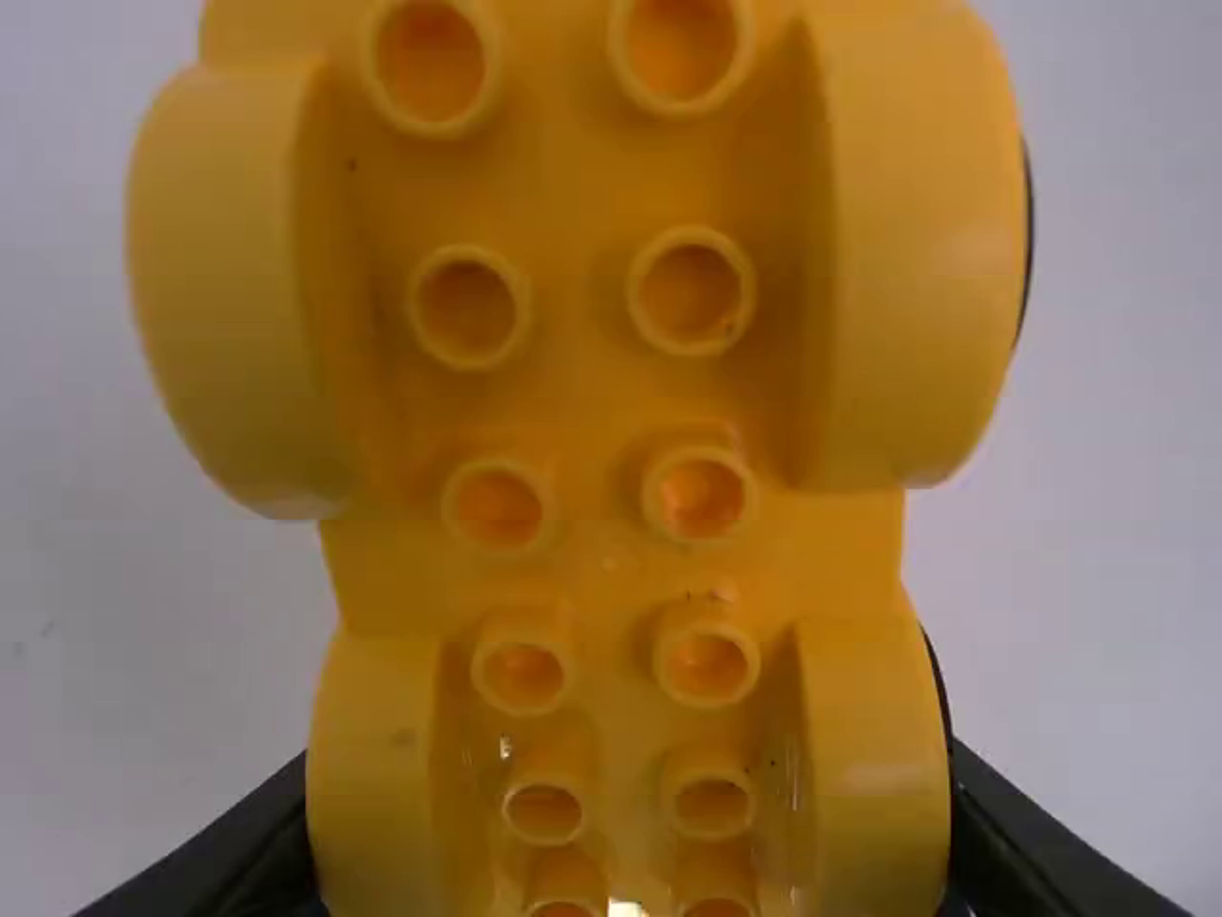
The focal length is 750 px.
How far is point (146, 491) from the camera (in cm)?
17.8
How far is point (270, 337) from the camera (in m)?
0.057
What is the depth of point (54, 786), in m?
0.185
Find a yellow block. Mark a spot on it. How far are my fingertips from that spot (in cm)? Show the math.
Where the fingertips would meet: at (631, 736), depth ≈ 9.5 cm
Yellow block: at (596, 304), depth ≈ 6.3 cm
Forward = object depth - fingertip depth = 6.3 - 9.5 = -3.2 cm
Right of the fingertips ≈ -0.3 cm
Down from the fingertips ≈ -4.8 cm
Straight-line distance = sqrt(forward^2 + right^2 + down^2) = sqrt((-3.2)^2 + (-0.3)^2 + (-4.8)^2) = 5.8 cm
